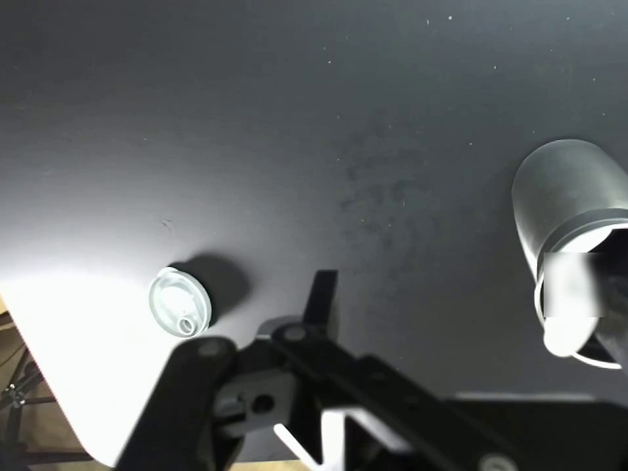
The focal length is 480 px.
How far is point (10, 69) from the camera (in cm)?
56.1
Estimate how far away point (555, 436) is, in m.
0.087
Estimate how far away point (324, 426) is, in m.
0.099
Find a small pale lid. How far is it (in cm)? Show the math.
Location: (178, 298)
Edges: (151, 284), (209, 324)
Apparent size = √((209 − 151)² + (324 − 284)²) = 70 px
True size ≈ 9.0 cm
Depth = focal length × true size ÷ apparent size = 480 × 9.0 ÷ 70 = 61.7 cm
